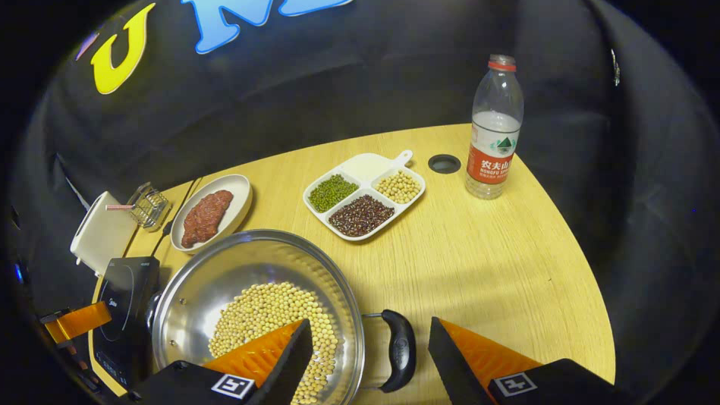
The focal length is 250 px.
Q: For this image, determine the depth of the steel pot at (x=240, y=278). In millimetres, please.
A: 285 mm
Q: Which is the more faraway one, the spot at pixel (x=297, y=127) or the divided white dish at (x=365, y=195)?
A: the spot at pixel (x=297, y=127)
Q: Going by depth from the camera, is the yellow wooden tabletop at (x=490, y=263) the nearer one relative to the spot at pixel (x=353, y=86)? (Y/N)
A: Y
